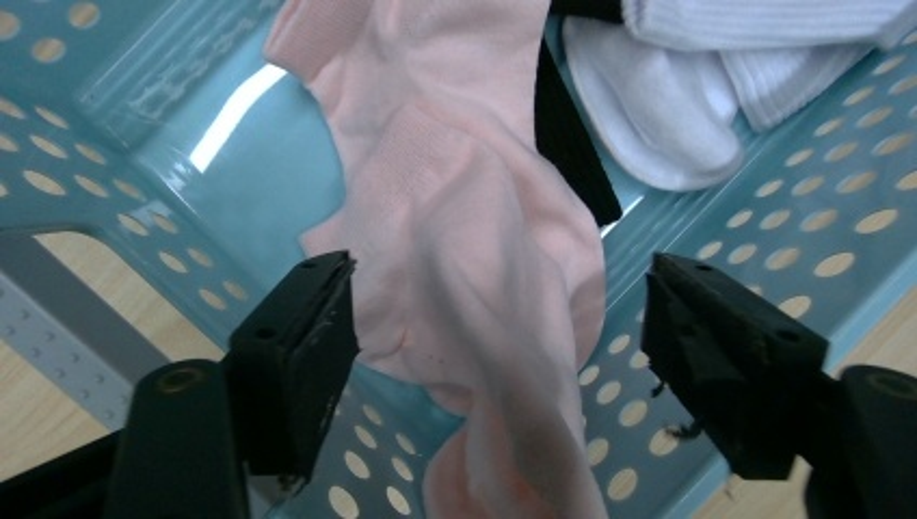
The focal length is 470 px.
Query: Looking at the white sock located at (658, 96), how wide is it? (Unit: inches) Reply in plain English.
Result: For the white sock located at (658, 96), the width is 2.2 in.
Query: I want to know how far the white sock located at (658, 96) is from the camera. (Unit: inches) Reply in plain English.
Result: The image puts the white sock located at (658, 96) at a depth of 6.1 in.
Query: How long would a straight line from the pink cloth located at (463, 223) to the light blue perforated basket located at (167, 150) be? (Unit: inches) Reply in plain English.
Result: The distance from the pink cloth located at (463, 223) to the light blue perforated basket located at (167, 150) is 4.4 in.
Query: Depth estimate for the light blue perforated basket located at (167, 150), please. (Unit: inches) Reply in plain English.
Result: The z-distance from the camera to the light blue perforated basket located at (167, 150) is 6.5 in.
Query: How far from the camera would you say the pink cloth located at (463, 223) is? (Unit: inches) Reply in plain English.
Result: The pink cloth located at (463, 223) appears at a camera distance of 5.5 in.
